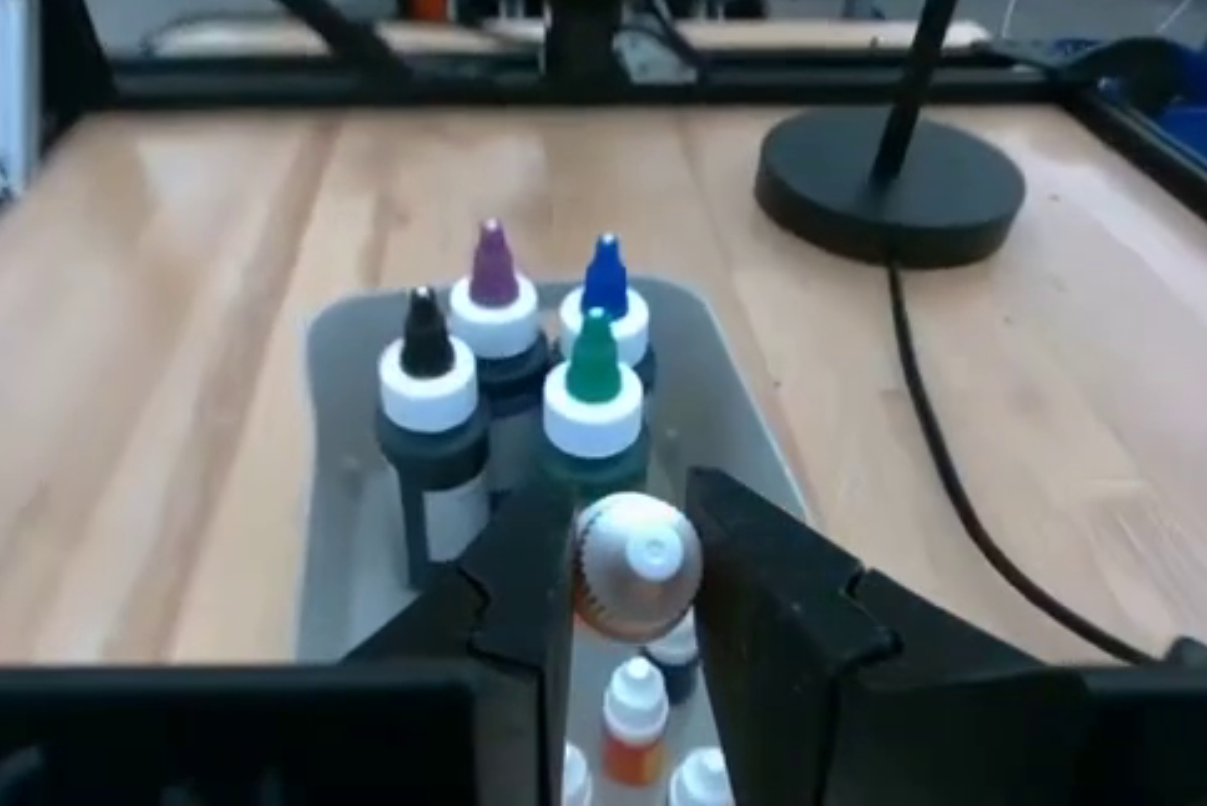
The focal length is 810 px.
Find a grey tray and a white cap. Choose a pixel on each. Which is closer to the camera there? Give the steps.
Grey tray: pixel (709, 427), depth ~ 26.9 cm
White cap: pixel (637, 697), depth ~ 21.5 cm
Compare the depths: 21.5 < 26.9
Closer to the camera: white cap
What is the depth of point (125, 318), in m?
0.400
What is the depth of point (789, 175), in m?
0.468
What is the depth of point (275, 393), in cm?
36.1
